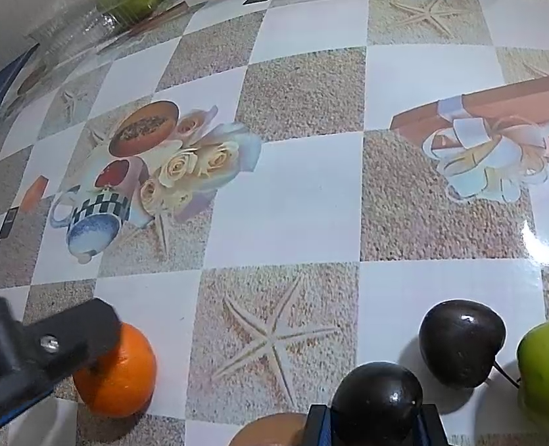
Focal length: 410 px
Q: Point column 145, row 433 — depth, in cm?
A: Close to 14.4cm.
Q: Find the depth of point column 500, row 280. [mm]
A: 123mm.
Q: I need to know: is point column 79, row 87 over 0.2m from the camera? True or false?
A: True.
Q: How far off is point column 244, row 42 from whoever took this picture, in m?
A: That's 0.238m.
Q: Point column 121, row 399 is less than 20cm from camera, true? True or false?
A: True.
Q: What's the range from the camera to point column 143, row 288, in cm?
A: Somewhere near 17.8cm.
